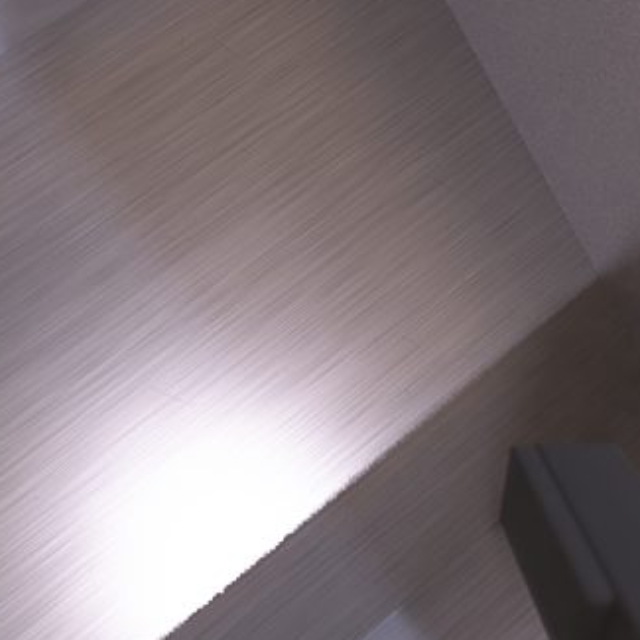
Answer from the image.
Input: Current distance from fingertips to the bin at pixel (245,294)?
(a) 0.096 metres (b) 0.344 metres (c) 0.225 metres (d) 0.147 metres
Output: (d)
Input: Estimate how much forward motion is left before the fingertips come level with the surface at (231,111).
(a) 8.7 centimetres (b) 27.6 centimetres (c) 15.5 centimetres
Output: (c)
